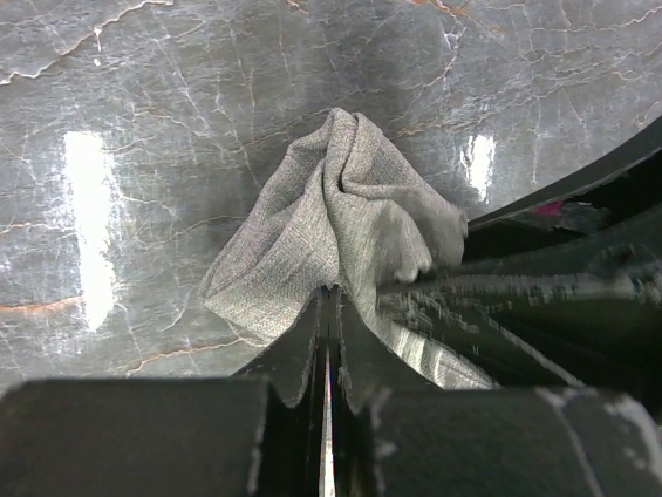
Taking depth into account, the spot at pixel <326, 114> and the spot at pixel <83, 240> are 99 mm apart.
The distance of the spot at pixel <42, 355> from the spot at pixel <42, 134> is about 79 mm.
Of the spot at pixel <626, 121> and the spot at pixel <499, 379>, the one in front from the camera's view is the spot at pixel <499, 379>.
From where the picture was taken, the spot at pixel <83, 240> is about 161 mm away.
Seen from the camera, of the spot at pixel <326, 114> and the spot at pixel <42, 134> the further one is the spot at pixel <326, 114>.
The spot at pixel <479, 70> appears at a camera distance of 187 mm.
